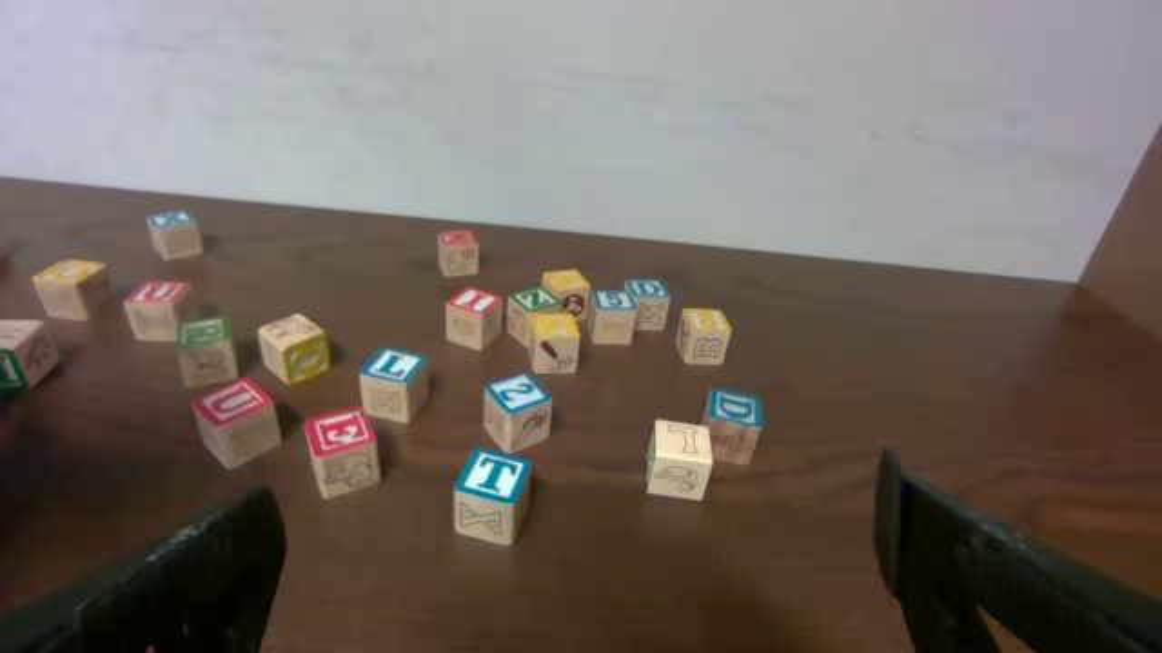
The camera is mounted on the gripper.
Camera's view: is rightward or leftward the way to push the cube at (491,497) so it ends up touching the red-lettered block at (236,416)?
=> leftward
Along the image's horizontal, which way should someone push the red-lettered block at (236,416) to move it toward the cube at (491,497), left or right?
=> right
